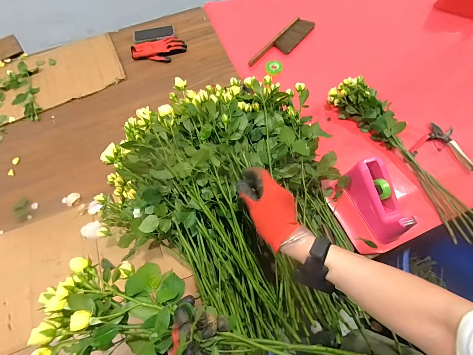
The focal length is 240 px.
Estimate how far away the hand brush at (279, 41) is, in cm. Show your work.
Edges: (250, 66), (302, 19)
Actual size across the line of sight: about 28.8 cm
Size in pixels = sqrt((302 - 250)^2 + (66 - 19)^2) = 70 px
Distance from the camera = focal length * actual size / size in pixels = 240 * 28.8 / 70 = 98.7 cm
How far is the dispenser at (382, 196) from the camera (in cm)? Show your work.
Edges: (356, 163), (399, 237)
Actual size across the line of sight: about 21.6 cm
Size in pixels = sqrt((399 - 356)^2 + (237 - 163)^2) = 86 px
Distance from the camera = focal length * actual size / size in pixels = 240 * 21.6 / 86 = 60.3 cm
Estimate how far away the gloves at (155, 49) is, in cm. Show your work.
Edges: (131, 56), (187, 46)
Actual size across the line of sight: about 22.7 cm
Size in pixels = sqrt((187 - 131)^2 + (56 - 46)^2) = 57 px
Distance from the camera = focal length * actual size / size in pixels = 240 * 22.7 / 57 = 95.6 cm
